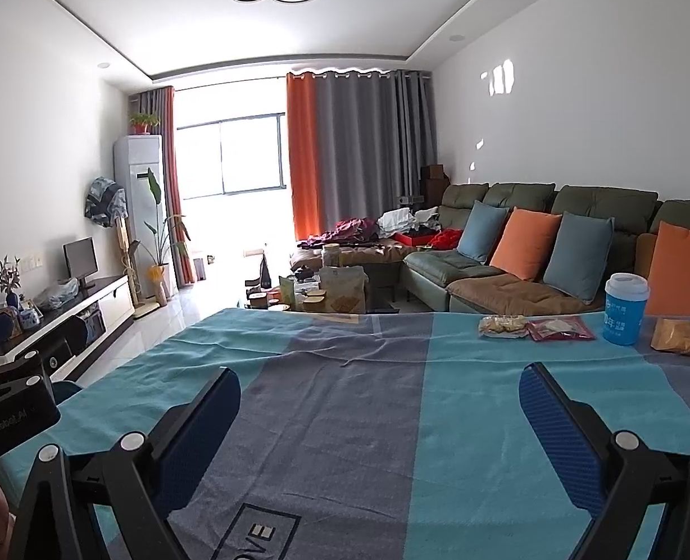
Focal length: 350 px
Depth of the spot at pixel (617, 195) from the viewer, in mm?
roughly 1249 millimeters

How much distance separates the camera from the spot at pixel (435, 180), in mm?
roughly 3430 millimeters

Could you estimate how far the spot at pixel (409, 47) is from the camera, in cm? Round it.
roughly 294 centimeters

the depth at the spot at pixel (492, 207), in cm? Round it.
roughly 206 centimeters

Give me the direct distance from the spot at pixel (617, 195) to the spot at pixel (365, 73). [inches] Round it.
roughly 123 inches

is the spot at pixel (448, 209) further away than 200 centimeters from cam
yep

